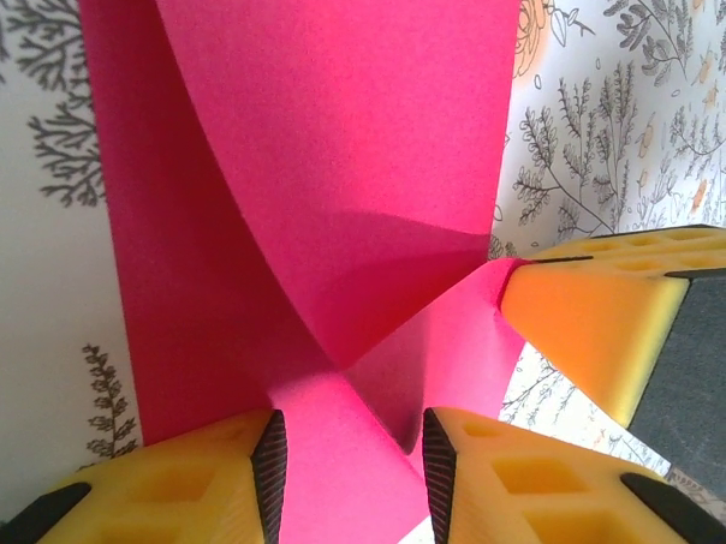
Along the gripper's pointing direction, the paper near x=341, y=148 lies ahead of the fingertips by 0.017 m.
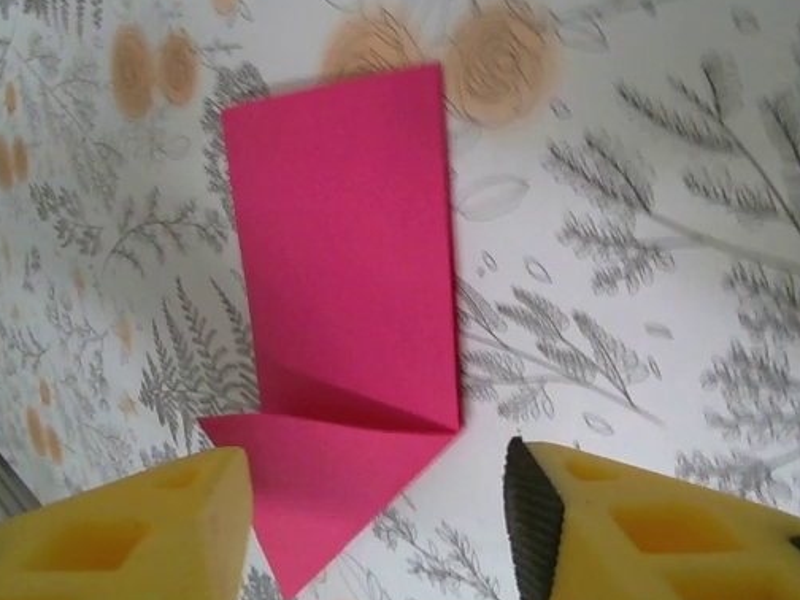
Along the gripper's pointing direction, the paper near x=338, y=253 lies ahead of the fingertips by 0.102 m.
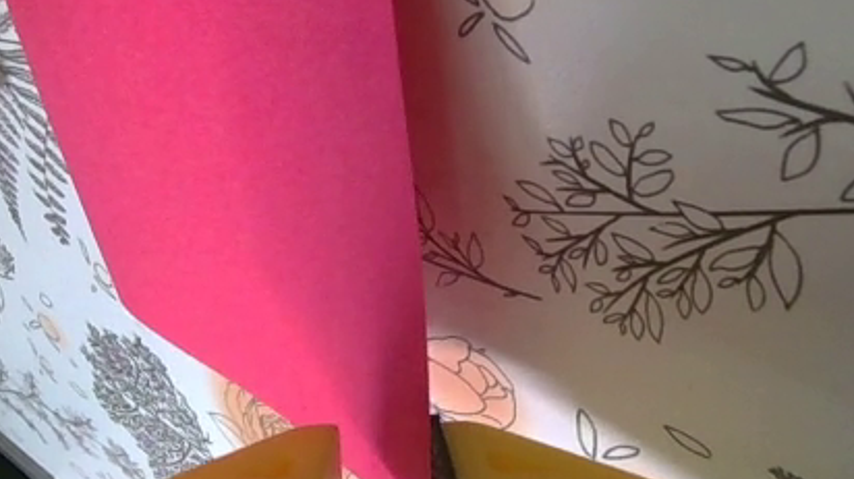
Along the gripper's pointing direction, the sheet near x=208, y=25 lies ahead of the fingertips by 0.031 m.
